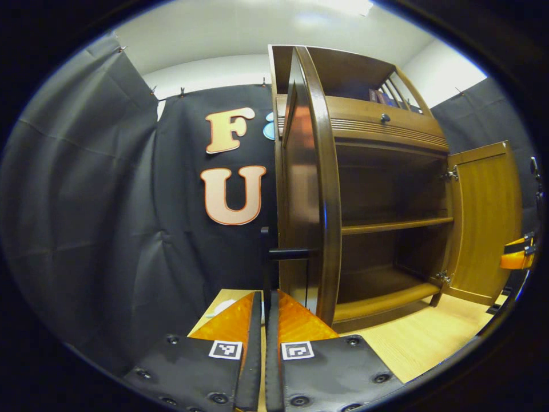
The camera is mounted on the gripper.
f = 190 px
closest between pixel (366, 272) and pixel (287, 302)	pixel (287, 302)
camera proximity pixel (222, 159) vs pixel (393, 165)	pixel (393, 165)
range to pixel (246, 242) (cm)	86
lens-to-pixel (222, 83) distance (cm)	91
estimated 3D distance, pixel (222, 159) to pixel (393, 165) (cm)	77
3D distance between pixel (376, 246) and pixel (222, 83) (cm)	137
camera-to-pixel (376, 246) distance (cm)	70
